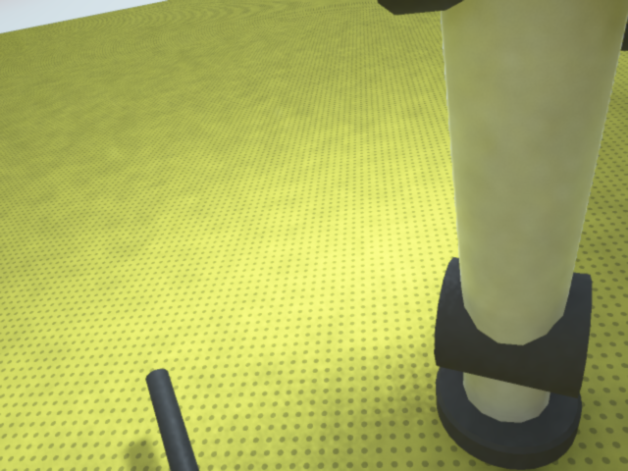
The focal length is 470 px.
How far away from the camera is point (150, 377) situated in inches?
17.39

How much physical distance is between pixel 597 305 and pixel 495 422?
9.34 inches

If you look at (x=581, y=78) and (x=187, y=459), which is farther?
(x=187, y=459)

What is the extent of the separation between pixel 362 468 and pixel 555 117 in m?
0.382

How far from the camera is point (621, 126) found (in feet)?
2.994

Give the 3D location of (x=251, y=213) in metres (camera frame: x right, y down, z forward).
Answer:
(-0.119, -0.042, 0.897)

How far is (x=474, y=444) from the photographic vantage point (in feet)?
1.427

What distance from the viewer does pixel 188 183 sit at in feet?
3.447

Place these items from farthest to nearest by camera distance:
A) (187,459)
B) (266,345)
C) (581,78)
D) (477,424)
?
(266,345), (477,424), (187,459), (581,78)

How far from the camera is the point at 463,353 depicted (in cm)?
39.0

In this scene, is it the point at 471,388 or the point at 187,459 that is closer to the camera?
the point at 187,459

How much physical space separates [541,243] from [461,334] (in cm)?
13.2

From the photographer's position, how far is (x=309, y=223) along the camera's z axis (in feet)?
2.733

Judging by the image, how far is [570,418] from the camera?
0.429 meters

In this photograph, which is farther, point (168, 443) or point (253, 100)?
point (253, 100)

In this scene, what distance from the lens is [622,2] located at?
0.184 meters

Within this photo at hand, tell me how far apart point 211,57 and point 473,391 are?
1.918 meters

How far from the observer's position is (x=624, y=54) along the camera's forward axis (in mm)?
1207

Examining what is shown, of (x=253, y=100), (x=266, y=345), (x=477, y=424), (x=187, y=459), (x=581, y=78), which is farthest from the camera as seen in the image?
(x=253, y=100)

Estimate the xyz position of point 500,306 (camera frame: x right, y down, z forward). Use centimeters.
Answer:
(13.3, 5.1, 33.3)

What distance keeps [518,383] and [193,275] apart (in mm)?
532

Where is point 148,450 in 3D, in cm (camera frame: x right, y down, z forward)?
(-18.3, 23.9, 52.0)

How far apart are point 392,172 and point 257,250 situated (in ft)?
1.055
